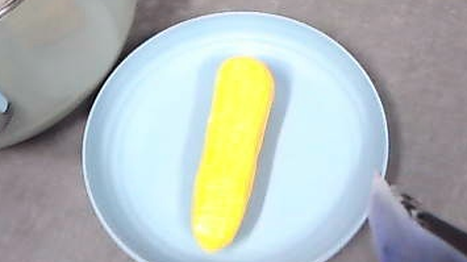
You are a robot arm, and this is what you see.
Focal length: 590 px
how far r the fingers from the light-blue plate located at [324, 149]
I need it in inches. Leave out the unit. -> 10.9
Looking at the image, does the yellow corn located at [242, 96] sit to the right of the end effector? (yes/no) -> Yes.
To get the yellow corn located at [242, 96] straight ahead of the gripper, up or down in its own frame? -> down
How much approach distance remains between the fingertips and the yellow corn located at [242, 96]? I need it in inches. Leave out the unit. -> 9.4
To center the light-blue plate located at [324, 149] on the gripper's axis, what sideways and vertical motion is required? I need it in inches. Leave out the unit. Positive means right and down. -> (4.0, 4.2)
